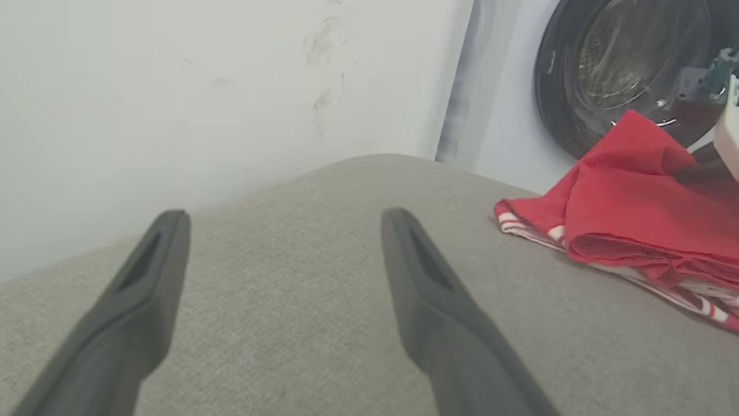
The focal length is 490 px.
The pale wall seen at (17, 48) and the garment seen at (652, 229): distance?

~20.4 in

What's the z-distance of the surface at (9, 30) from the camera?

~13.6 in

I need the actual distance from the white front-loading washing machine seen at (652, 27) to the surface at (202, 316), not the on-screen one.

~45.3 in

